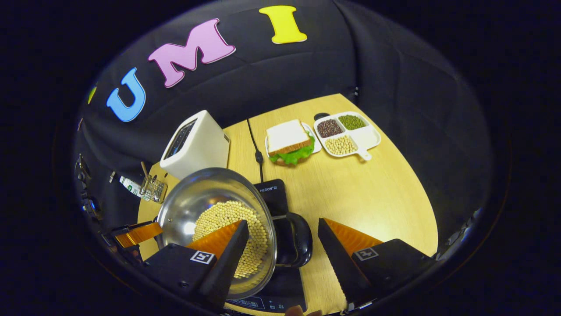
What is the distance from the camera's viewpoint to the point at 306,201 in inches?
11.40

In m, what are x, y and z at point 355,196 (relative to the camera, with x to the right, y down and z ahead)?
(0.160, 0.085, 0.263)

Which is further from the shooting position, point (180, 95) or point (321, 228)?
point (180, 95)

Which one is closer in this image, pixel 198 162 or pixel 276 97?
pixel 198 162

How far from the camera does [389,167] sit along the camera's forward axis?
0.272 m

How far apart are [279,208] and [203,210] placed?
166 mm

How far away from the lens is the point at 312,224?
0.254m

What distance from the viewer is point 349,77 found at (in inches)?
23.57

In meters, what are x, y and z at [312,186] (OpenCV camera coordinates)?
(0.071, 0.064, 0.307)

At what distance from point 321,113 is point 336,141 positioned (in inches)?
6.48

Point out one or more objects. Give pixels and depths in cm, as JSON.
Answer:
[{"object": "divided bean dish", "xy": [349, 134], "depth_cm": 34.6}, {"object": "pot", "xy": [197, 203], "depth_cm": 25.7}, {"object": "sandwich plate", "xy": [291, 141], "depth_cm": 33.7}, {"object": "cooktop", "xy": [274, 193], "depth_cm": 27.2}]

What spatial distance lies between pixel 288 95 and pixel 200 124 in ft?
1.554

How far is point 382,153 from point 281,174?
0.907 feet

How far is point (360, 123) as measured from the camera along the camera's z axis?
36.7cm

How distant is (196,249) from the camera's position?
7.3 centimetres

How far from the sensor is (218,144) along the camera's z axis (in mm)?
404

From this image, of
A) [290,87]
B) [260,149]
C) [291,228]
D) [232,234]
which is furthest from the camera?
[290,87]

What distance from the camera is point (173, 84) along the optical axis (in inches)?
16.03
